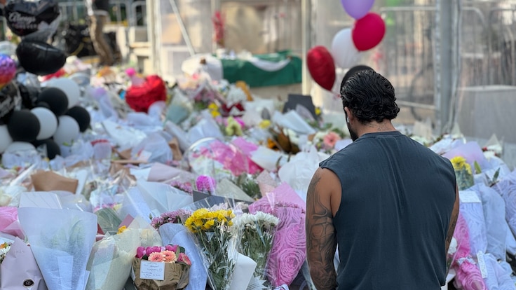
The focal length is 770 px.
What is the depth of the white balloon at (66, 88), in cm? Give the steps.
Edge pixels: (51, 78), (78, 103)
Actual span ≈ 34.0 cm
Span in pixels = √((78 − 51)² + (103 − 78)²) = 37 px
Distance from the camera = focal length × actual span ÷ span in pixels = 770 × 34.0 ÷ 37 = 707.6 cm
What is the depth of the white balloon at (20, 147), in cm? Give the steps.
Edge pixels: (5, 150), (35, 148)
Actual span ≈ 25.1 cm
Span in pixels = √((35 − 5)² + (150 − 148)²) = 30 px
Distance from the camera = focal length × actual span ÷ span in pixels = 770 × 25.1 ÷ 30 = 644.2 cm
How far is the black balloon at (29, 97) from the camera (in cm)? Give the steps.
Edge pixels: (28, 85), (28, 109)
Actual span ≈ 20.5 cm
Span in pixels = 109 − 85 = 24 px
Distance from the camera = focal length × actual span ÷ span in pixels = 770 × 20.5 ÷ 24 = 657.7 cm
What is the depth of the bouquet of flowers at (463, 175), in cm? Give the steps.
Edge pixels: (458, 156), (468, 188)
Actual span ≈ 19.9 cm
Span in pixels = √((468 − 458)² + (188 − 156)²) = 34 px
Distance from the camera = focal length × actual span ÷ span in pixels = 770 × 19.9 ÷ 34 = 450.7 cm
